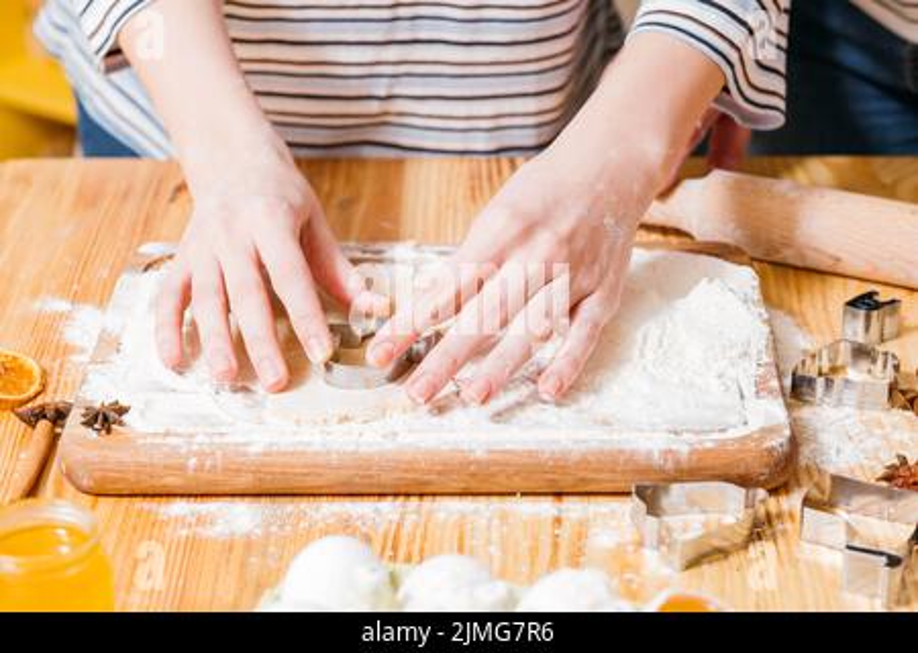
The depth at the metal cookie cutter at pixel <698, 505> is 112 centimeters.
The distance of the white egg at pixel <572, 594> from the metal cookie cutter at pixel <698, 505> is about 15 centimeters.
